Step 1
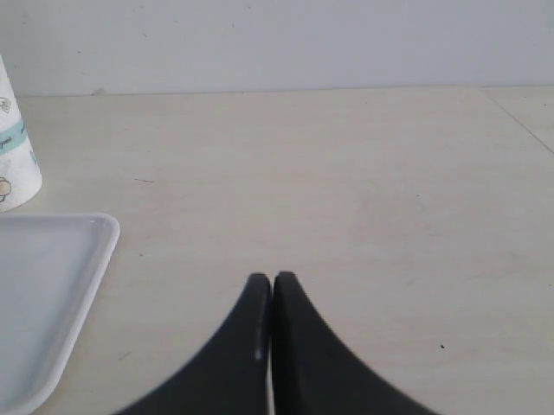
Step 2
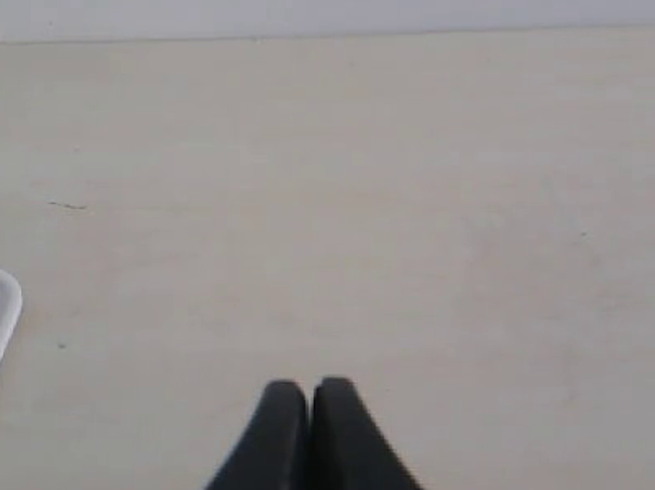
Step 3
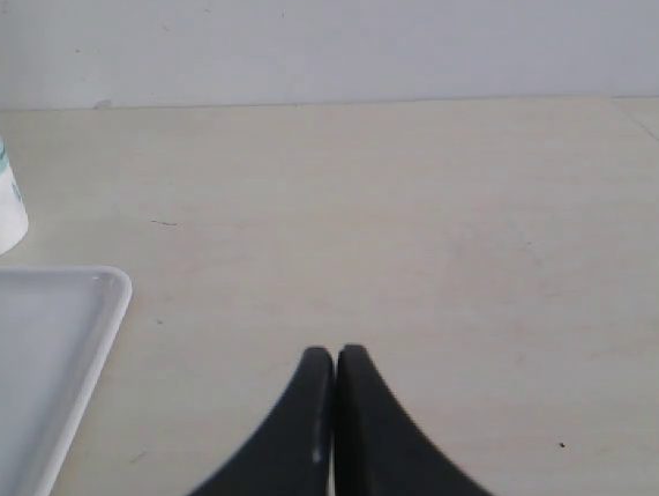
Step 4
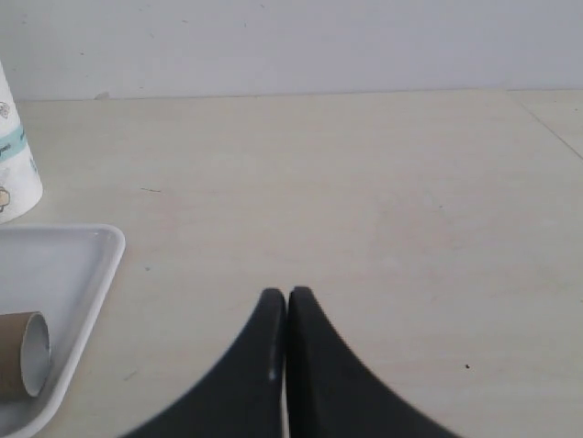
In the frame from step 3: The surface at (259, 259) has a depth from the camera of 41.3 cm.
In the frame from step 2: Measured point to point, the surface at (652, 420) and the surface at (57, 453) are 23.3 cm apart.
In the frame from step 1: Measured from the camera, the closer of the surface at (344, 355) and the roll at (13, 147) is the surface at (344, 355).
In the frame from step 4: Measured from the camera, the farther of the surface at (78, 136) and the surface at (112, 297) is the surface at (78, 136).
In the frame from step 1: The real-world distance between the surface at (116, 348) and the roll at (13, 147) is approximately 23.2 cm.
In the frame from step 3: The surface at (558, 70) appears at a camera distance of 61.2 cm.
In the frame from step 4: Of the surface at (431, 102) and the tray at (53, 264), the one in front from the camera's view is the tray at (53, 264).
